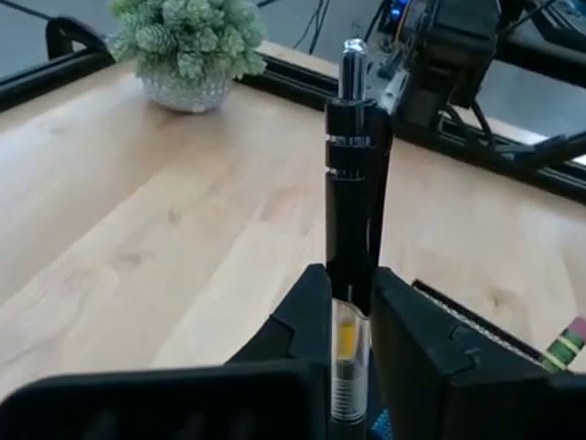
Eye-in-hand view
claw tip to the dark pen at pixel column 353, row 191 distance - 28 mm
